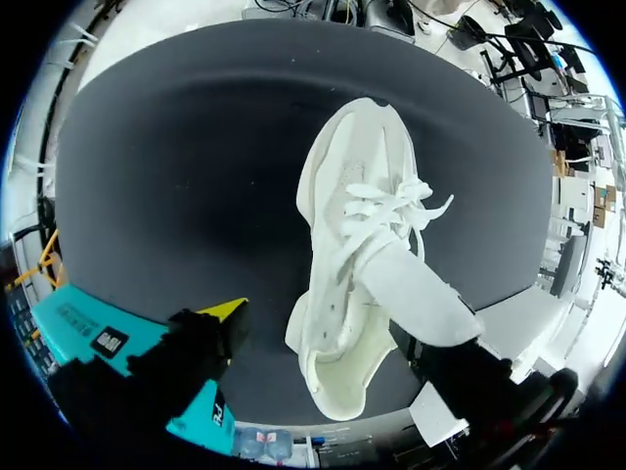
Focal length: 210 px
Of point (234,340) and the white shoe located at (357,245), the camera is farther from the white shoe located at (357,245).
The camera is separated from point (347,234) by 11.0 cm.
The estimated depth of point (217,224) from the camera is 19.3 cm.
The scene depth at point (380,90) is 18.2 cm.
Straight-line distance, the white shoe located at (357,245) to point (302,245): 11.1 cm.
The nearer to the camera, of point (399,225) and point (448,273), is point (399,225).
In this image, the depth of point (302,245) is roughly 20.9 cm.
In the real scene, point (380,90) and point (347,234) are separated by 18.0 cm, point to point.
